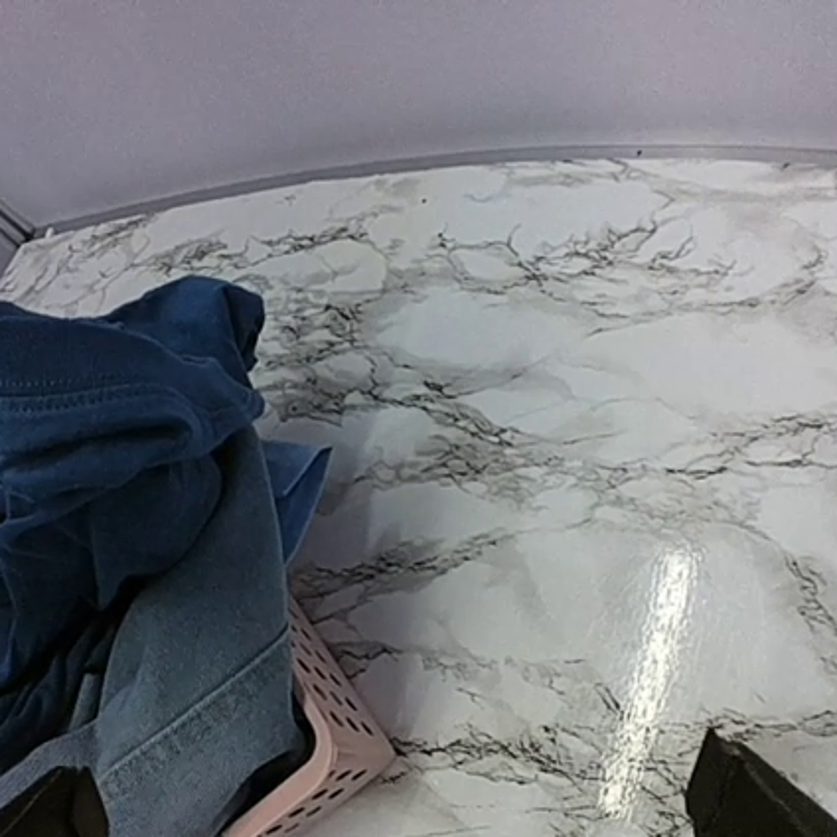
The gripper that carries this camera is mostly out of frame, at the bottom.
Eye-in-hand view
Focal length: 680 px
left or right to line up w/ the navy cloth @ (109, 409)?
The navy cloth @ (109, 409)? left.
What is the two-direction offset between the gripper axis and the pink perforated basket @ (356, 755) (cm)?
In gripper coordinates, pointing the fingers straight at the pink perforated basket @ (356, 755) calls for a shift of 0.9 cm left and 13.7 cm down.
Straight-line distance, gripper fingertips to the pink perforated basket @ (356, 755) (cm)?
The pink perforated basket @ (356, 755) is 18.7 cm away.
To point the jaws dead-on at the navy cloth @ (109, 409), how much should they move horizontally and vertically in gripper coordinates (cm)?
To line the gripper up with the navy cloth @ (109, 409) in its own frame, it should move 6.4 cm left and 3.3 cm up.
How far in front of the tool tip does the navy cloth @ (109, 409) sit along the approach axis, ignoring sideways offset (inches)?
The navy cloth @ (109, 409): 3.3 in.
